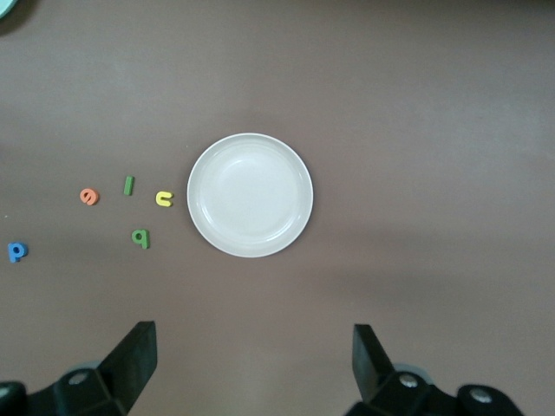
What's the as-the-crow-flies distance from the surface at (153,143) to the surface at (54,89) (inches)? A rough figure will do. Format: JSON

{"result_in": 7}

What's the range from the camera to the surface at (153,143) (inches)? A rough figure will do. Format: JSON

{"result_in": 21}

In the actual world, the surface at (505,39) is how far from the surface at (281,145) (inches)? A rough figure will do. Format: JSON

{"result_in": 15}

